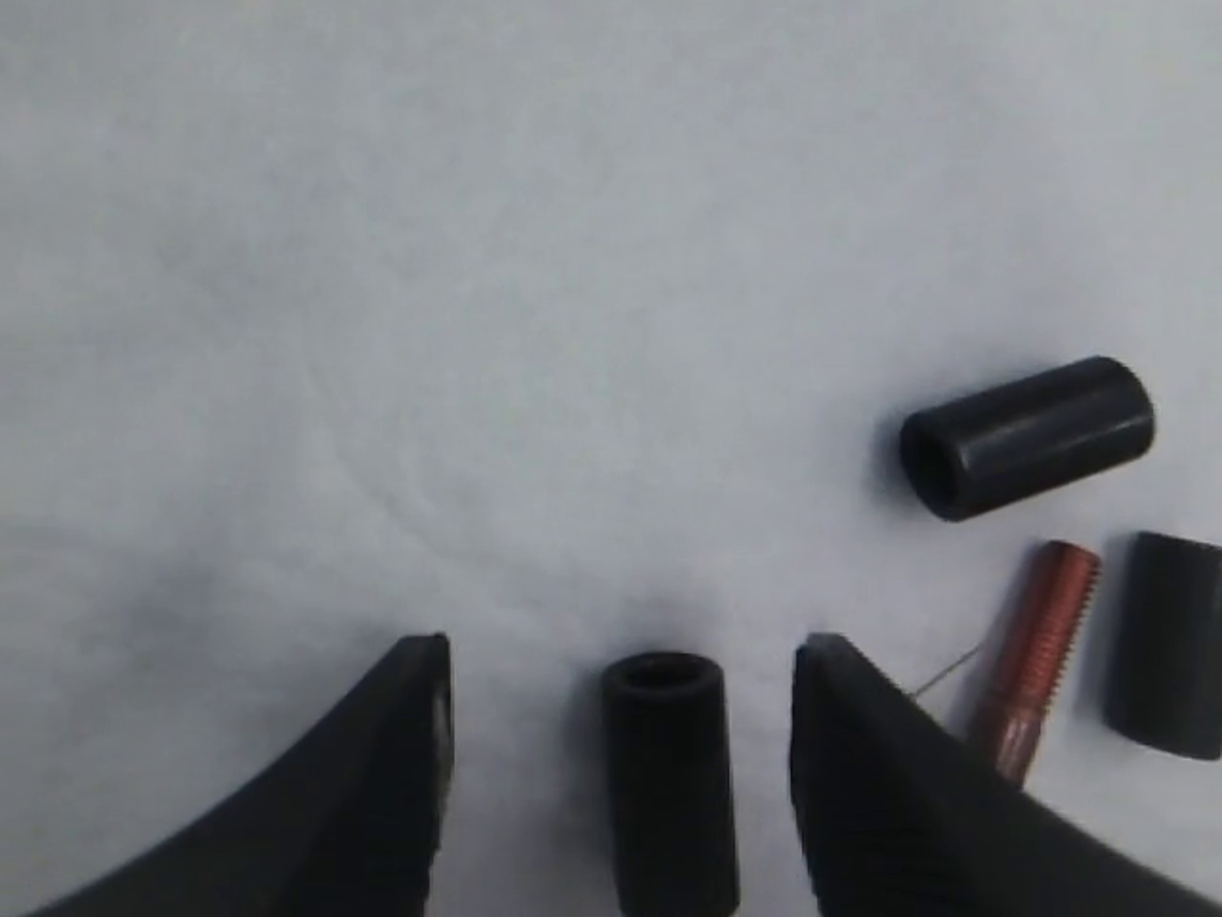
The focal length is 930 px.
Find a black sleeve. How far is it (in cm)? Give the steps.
Pixel: (669, 774)
Edge pixels: (608, 790), (730, 781)
Size in pixels = sqrt((730 - 608)^2 + (790 - 781)^2) = 122 px
Actual size ≈ 1.7 cm
Distance from the camera = focal length * actual size / size in pixels = 930 * 1.7 / 122 = 13.0 cm
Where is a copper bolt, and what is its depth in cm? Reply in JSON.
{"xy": [1032, 652], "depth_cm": 15.2}
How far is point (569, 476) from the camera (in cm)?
14.1
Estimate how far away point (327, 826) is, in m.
0.07
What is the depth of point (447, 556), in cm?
13.8
